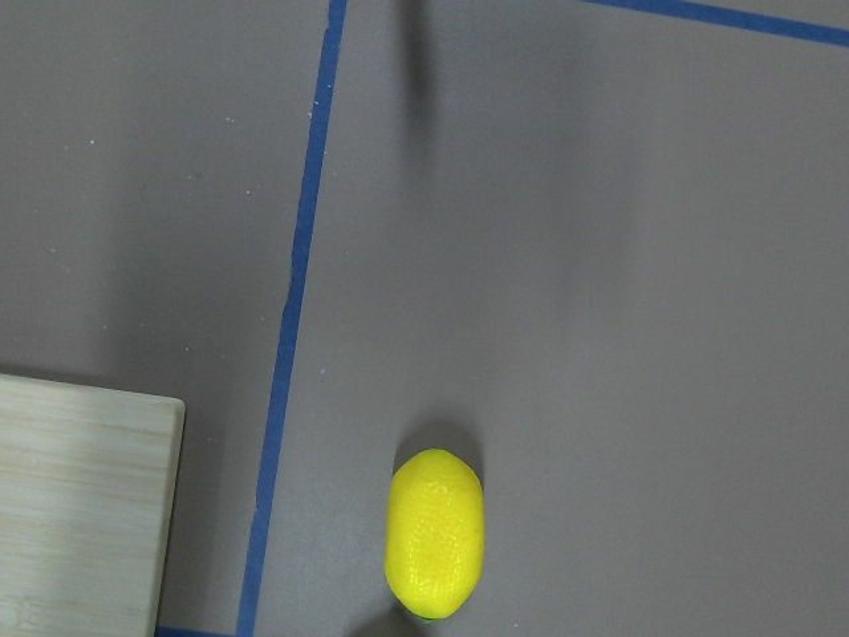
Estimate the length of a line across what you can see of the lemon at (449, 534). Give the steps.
Actual size ≈ 5.0 cm
Opposite edges: (386, 534), (484, 534)
Size in pixels = 484 − 386 = 98 px
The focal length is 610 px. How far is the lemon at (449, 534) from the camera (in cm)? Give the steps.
Depth = focal length × actual size / size in pixels = 610 × 5.0 / 98 = 31.1 cm
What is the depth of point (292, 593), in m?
0.346
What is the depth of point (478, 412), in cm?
35.0
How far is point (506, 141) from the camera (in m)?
0.352
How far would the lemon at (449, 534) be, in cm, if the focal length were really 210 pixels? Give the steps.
Depth = focal length × actual size / size in pixels = 210 × 5.0 / 98 = 10.7 cm
